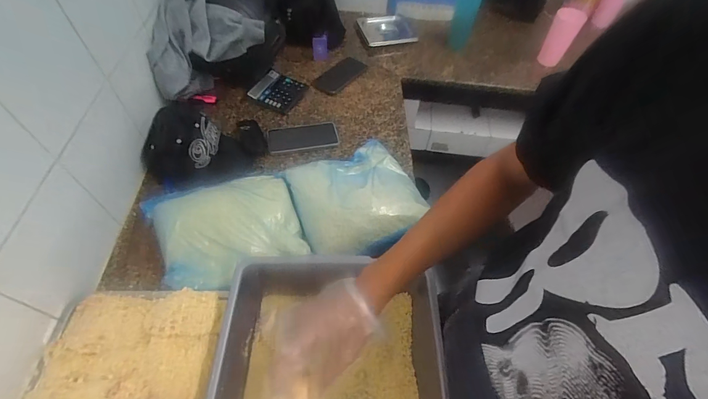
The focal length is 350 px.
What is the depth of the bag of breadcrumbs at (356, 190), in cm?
70.5
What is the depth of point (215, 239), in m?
0.62
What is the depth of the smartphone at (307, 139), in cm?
84.6
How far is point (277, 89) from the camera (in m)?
0.92
